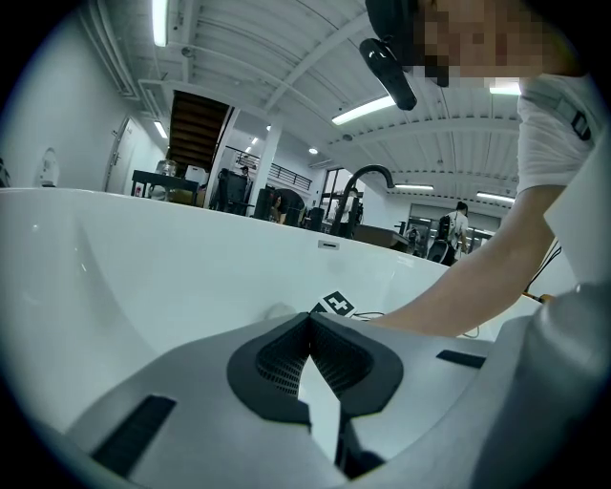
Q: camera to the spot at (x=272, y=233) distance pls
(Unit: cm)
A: 37.7 cm
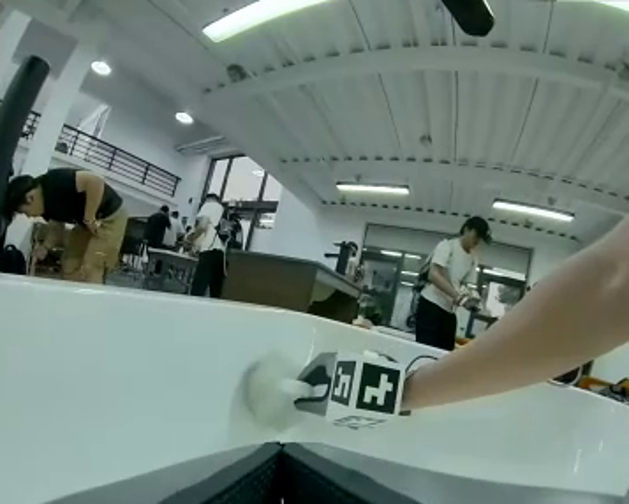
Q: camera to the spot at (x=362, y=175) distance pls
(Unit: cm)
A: 442.9 cm
